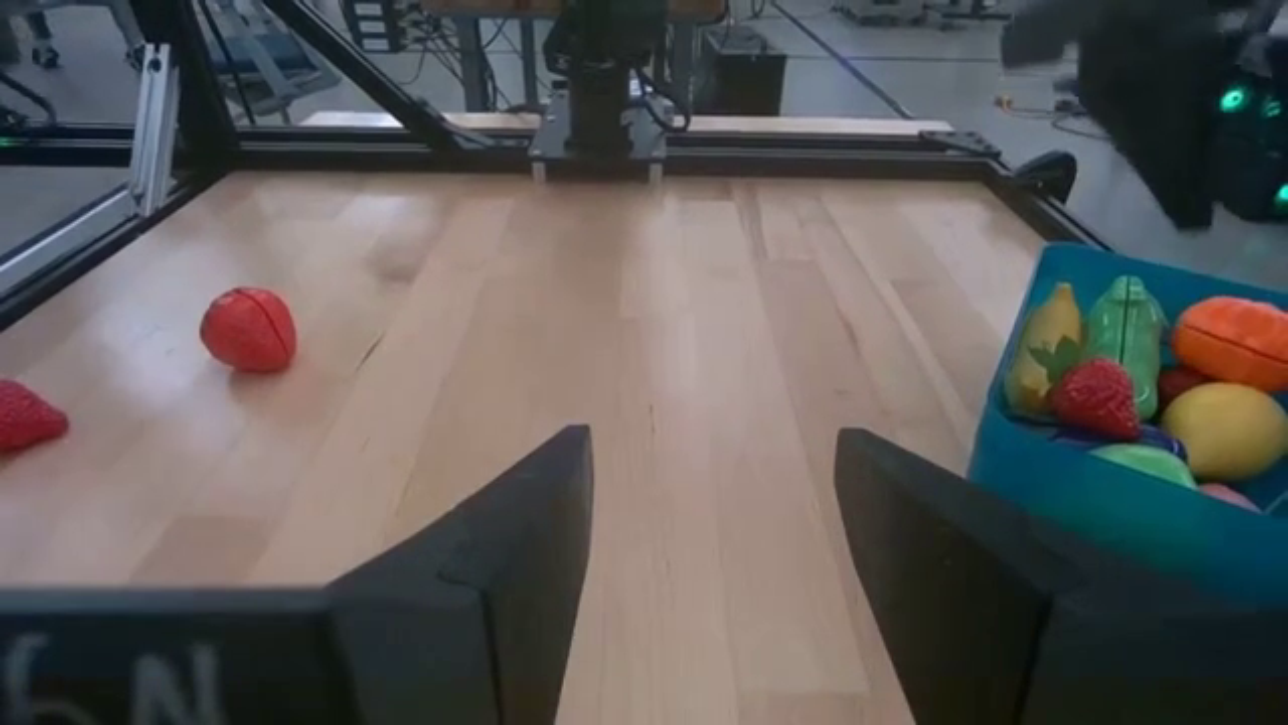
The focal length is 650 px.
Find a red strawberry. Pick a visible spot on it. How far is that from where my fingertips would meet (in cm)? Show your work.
Where the fingertips would meet: at (704, 472), depth ≈ 10.9 cm
Red strawberry: at (1093, 401), depth ≈ 28.2 cm
Forward = object depth − fingertip depth = 28.2 − 10.9 = 17.3 cm
Right of the fingertips ≈ 18.7 cm
Down from the fingertips ≈ -0.1 cm
Distance = √(forward² + right² + down²) = √(17.3² + 18.7² + (-0.1)²) = 25.5 cm
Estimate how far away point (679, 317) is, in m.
0.42
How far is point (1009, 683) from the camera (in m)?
0.06
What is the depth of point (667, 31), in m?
0.60
